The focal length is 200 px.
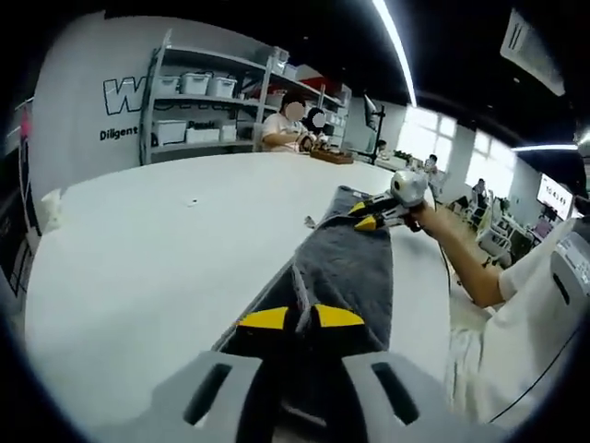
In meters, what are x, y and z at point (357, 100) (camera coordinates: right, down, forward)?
(1.699, -3.500, 4.674)

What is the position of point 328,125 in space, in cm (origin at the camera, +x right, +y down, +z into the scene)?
(71.4, -225.7, 420.4)

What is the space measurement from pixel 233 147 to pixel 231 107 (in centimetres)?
66.9

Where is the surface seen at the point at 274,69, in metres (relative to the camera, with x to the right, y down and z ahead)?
(-0.359, -2.233, 2.221)

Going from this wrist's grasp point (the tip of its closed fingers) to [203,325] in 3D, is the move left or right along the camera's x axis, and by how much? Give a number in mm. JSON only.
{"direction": "left", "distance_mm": 102}

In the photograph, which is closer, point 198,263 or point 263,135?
point 198,263

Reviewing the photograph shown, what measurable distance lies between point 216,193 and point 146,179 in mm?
335

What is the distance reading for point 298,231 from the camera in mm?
399

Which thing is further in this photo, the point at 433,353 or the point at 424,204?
the point at 424,204

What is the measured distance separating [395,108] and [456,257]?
5983mm

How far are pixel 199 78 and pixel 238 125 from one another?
1275 mm

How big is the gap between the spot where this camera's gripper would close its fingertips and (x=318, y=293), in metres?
0.132

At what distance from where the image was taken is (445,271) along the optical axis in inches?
13.46

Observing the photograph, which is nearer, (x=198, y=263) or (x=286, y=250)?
(x=198, y=263)

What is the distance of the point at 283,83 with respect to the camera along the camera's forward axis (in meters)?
2.743

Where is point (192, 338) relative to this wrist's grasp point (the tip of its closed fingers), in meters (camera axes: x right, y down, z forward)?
(-0.109, 0.072, 0.030)

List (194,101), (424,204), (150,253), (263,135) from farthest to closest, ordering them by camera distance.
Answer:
(194,101) > (263,135) > (424,204) > (150,253)

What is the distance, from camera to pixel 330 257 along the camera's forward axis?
0.325m

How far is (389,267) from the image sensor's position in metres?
0.323

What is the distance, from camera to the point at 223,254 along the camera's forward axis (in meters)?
0.291

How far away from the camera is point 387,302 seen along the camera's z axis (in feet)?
0.802

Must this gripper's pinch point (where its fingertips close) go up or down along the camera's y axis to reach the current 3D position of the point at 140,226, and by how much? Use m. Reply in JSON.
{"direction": "up", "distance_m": 0.039}

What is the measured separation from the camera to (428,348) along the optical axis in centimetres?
17.3

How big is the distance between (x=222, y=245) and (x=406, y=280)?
331 millimetres

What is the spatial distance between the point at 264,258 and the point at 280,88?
374.3 cm

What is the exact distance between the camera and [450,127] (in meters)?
3.747

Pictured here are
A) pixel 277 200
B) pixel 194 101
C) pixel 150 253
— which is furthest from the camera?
pixel 194 101
